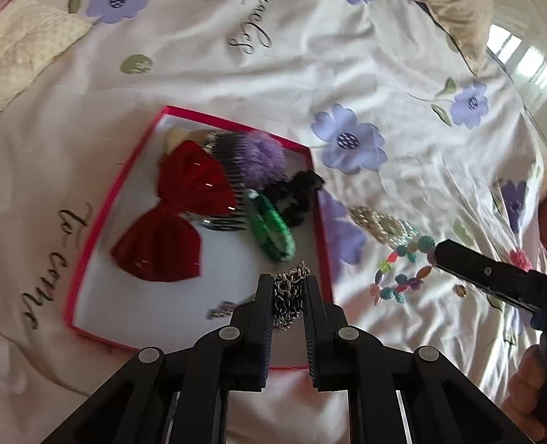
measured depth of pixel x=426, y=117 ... 55 cm
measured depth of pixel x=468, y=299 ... 32 cm
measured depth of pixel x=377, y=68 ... 48 cm
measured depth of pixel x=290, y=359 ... 20 cm
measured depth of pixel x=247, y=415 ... 14 cm
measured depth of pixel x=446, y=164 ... 55 cm
